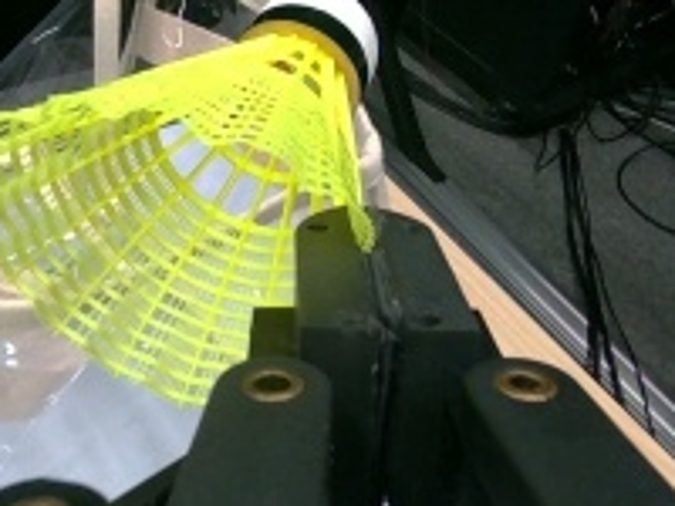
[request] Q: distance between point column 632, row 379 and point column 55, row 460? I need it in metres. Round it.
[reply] 1.12 metres
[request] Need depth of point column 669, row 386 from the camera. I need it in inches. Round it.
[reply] 50 inches
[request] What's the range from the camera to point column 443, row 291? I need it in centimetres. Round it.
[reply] 9 centimetres
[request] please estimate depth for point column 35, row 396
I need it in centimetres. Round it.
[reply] 29 centimetres
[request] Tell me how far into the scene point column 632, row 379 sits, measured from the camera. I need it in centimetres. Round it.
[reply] 127 centimetres
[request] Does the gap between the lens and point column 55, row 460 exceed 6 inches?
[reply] Yes
